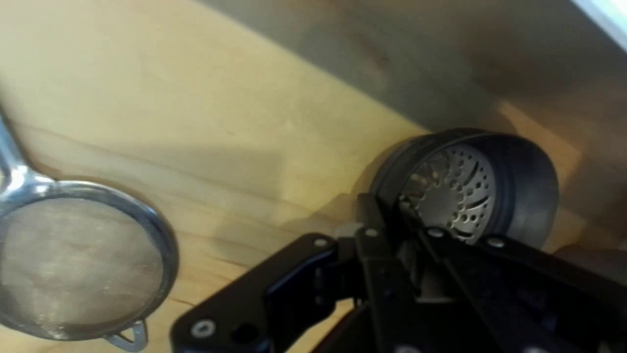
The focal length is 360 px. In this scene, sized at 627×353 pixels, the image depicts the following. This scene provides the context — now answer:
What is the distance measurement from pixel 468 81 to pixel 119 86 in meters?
0.161

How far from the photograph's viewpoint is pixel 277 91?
6.22 inches

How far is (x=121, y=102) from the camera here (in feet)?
0.463

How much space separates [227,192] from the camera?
0.541ft

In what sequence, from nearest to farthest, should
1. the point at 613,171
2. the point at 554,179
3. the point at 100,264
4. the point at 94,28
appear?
the point at 94,28, the point at 100,264, the point at 554,179, the point at 613,171

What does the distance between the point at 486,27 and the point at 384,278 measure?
14.6 cm

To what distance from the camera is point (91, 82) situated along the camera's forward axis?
13.6cm

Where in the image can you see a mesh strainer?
[81,265]

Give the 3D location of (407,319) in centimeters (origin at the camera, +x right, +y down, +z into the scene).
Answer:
(2.0, 3.1, 7.8)

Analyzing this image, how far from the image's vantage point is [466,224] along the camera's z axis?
19.0 centimetres

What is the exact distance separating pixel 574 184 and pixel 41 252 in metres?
0.284

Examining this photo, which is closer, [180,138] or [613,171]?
[180,138]

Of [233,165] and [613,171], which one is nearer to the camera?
[233,165]

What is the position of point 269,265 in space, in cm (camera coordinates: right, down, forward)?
(-1.4, 2.6, 10.7)

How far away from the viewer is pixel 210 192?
0.162m

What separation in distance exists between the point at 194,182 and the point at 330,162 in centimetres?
6.4

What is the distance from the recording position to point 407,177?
15.8 cm

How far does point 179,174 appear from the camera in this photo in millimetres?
156
